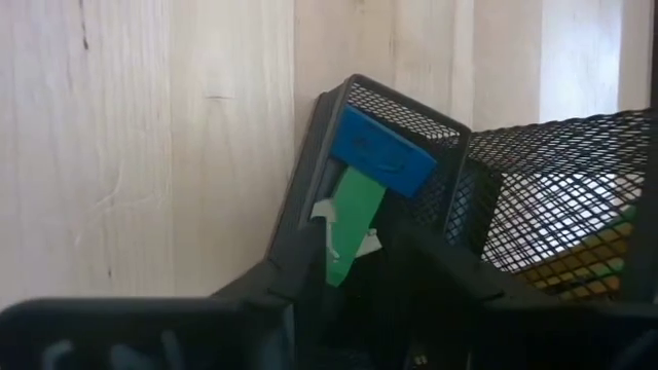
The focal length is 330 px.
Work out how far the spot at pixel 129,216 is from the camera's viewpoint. around 11.9 cm
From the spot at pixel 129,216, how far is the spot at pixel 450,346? around 11.3 cm
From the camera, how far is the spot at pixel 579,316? around 3.8 cm
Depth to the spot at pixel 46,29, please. around 10.9 cm
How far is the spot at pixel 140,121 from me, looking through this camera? around 11.9 cm
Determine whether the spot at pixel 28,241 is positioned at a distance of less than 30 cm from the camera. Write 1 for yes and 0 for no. 1
